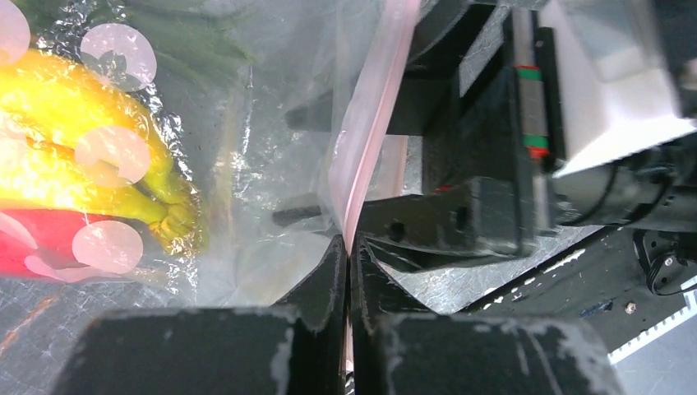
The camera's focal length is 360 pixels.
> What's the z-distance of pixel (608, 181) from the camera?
Roughly 0.134 m.
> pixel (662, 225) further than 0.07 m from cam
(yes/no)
Yes.
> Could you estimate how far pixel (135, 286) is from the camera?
Roughly 0.255 m.
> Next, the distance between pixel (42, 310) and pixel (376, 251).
Roughly 0.243 m.
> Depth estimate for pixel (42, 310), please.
Roughly 0.244 m.
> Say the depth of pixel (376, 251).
Roughly 0.176 m.
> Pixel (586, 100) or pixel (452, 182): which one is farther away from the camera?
Pixel (452, 182).
